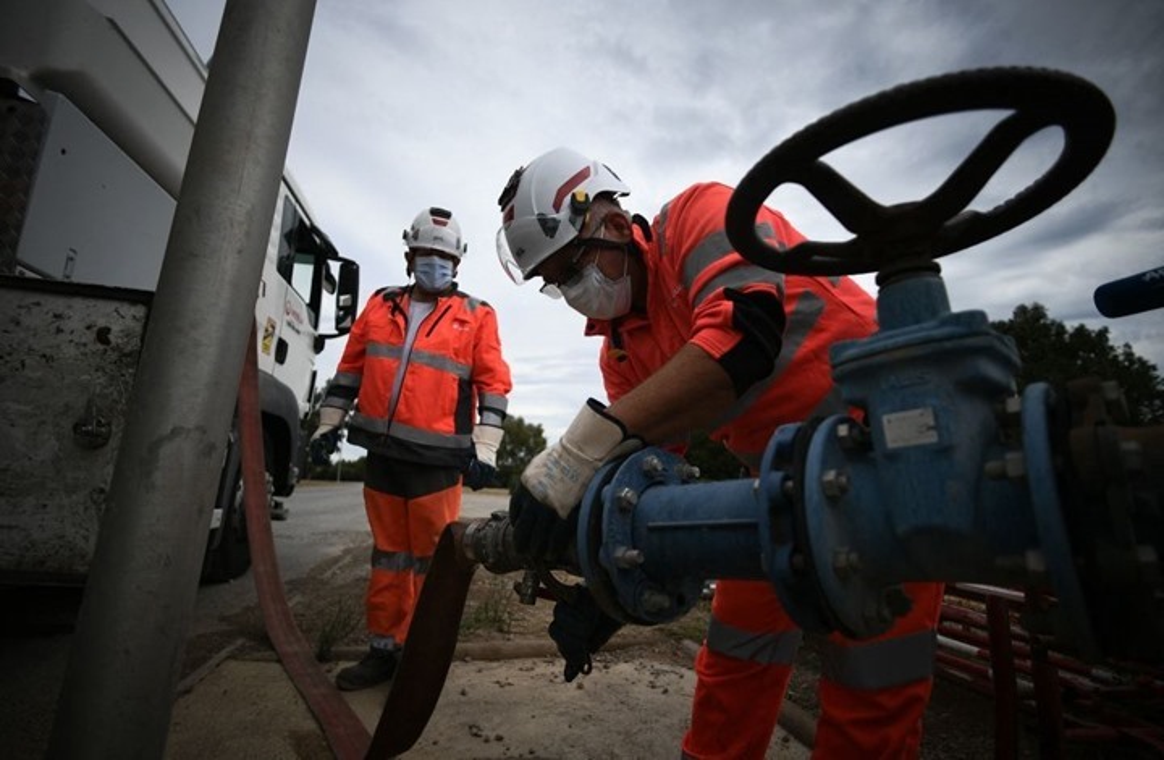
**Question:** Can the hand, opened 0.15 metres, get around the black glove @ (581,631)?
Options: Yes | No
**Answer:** Yes

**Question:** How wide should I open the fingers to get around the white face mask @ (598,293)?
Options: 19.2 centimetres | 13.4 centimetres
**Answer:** 13.4 centimetres

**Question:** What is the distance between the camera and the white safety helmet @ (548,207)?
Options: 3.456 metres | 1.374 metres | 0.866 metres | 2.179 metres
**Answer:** 1.374 metres

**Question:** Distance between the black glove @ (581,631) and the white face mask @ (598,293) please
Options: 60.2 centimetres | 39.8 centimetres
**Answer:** 60.2 centimetres

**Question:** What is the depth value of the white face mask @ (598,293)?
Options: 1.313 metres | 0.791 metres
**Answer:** 1.313 metres

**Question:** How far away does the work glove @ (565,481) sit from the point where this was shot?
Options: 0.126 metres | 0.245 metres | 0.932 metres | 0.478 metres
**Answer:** 0.932 metres

